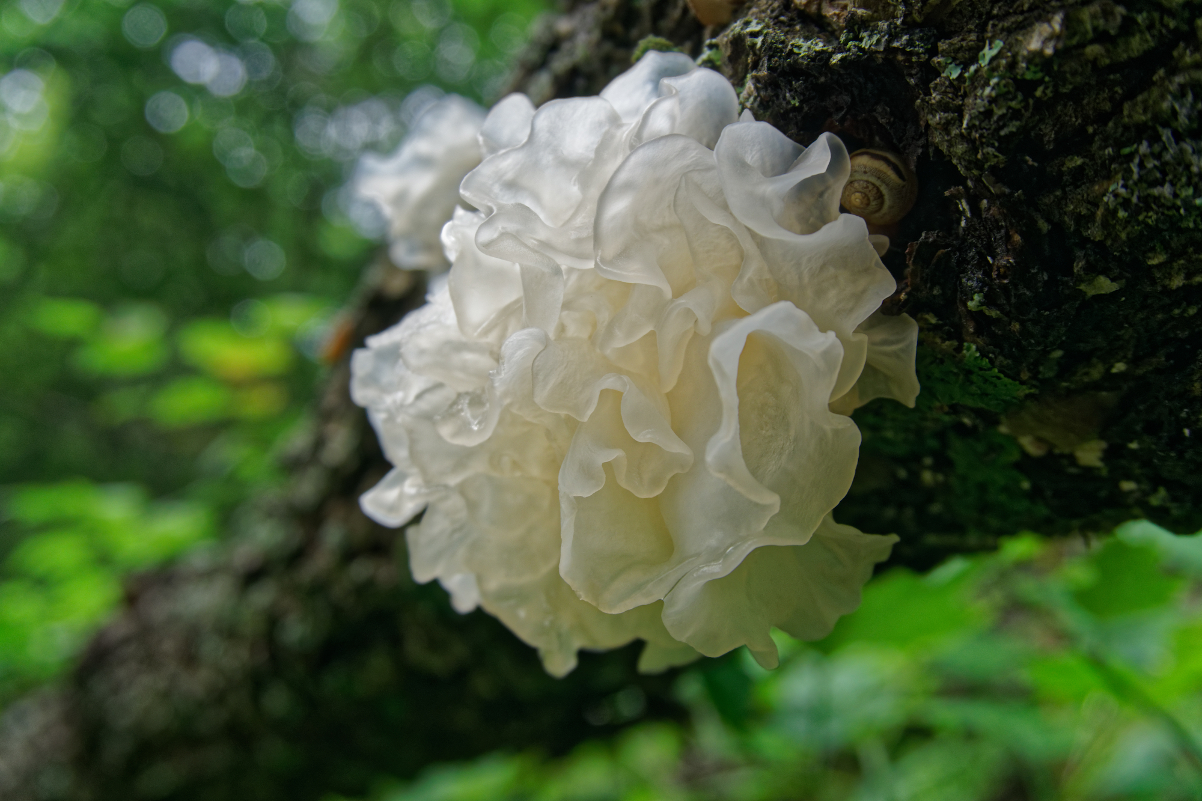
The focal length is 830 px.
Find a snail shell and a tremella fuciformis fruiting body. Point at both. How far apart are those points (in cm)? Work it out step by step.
Snail shell: at (878, 187), depth ≈ 8.4 cm
Tremella fuciformis fruiting body: at (640, 379), depth ≈ 8.4 cm
Offset in the image plane ≈ 3.1 cm
Depth offset = 8.4 − 8.4 = 0.0 cm
Distance = √(offset in the image plane² + depth offset²) = √(3.1² + 0.0²) = 3.1 cm
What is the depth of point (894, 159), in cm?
8.4
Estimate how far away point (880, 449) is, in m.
0.112
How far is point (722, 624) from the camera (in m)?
0.084
